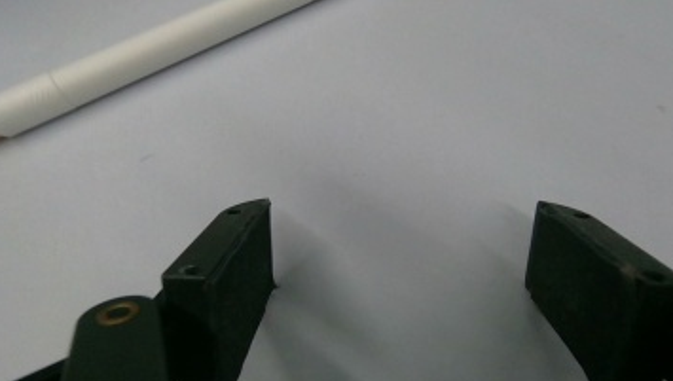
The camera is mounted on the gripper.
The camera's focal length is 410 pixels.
The distance from the camera to the stick at (162, 40) comes out to 13.8 cm.
Between point (486, 162) and point (645, 300), the object deeper in the scene is point (486, 162).
Measured from the camera, point (306, 302) is 10.5 cm away.
Going straight from the stick at (162, 40) to point (645, 300) covers 14.6 cm.
